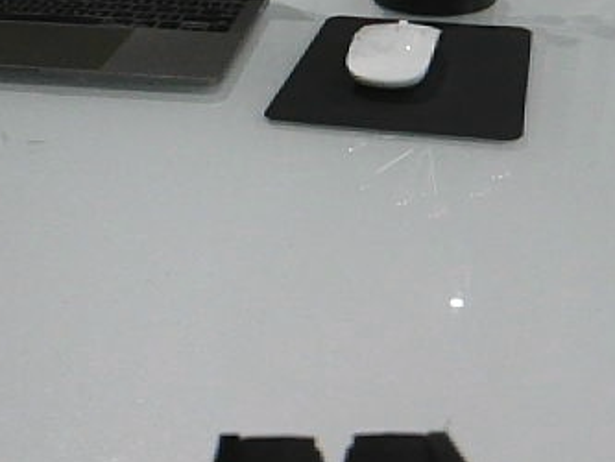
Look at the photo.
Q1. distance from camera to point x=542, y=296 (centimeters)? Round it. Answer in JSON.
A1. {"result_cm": 41}

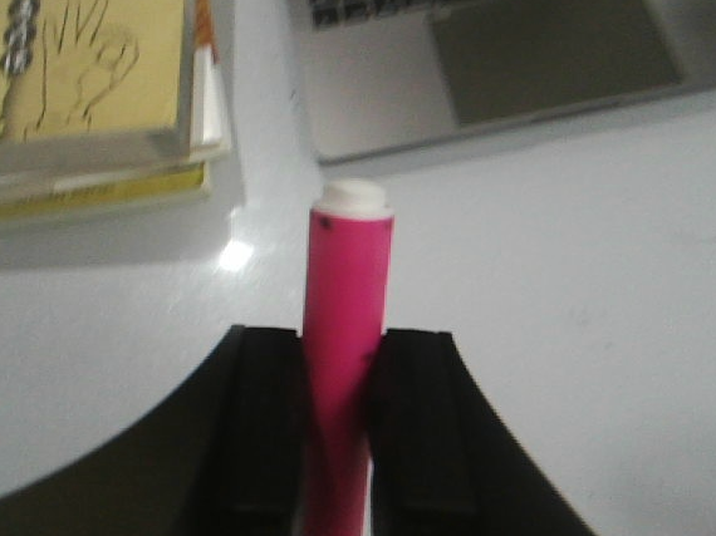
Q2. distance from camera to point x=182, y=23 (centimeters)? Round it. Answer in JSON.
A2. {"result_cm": 31}

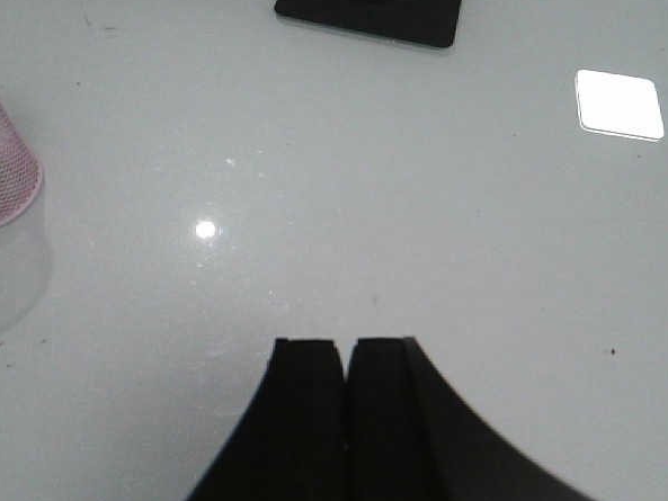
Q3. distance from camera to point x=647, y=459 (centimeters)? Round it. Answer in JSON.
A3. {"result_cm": 32}

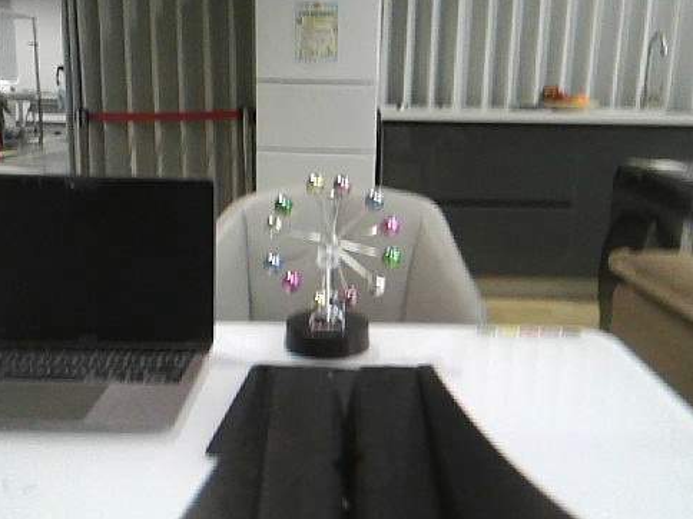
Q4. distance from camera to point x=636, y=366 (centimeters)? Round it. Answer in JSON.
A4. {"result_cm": 84}

